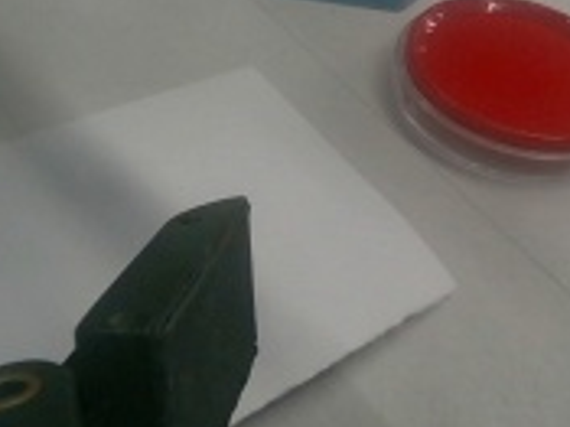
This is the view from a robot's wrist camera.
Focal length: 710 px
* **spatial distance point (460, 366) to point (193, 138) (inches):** 3.8
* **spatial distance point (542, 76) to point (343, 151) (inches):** 2.7
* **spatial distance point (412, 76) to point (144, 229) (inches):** 3.5
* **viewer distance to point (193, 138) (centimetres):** 20.5
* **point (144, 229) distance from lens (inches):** 7.1
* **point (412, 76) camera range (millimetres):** 210
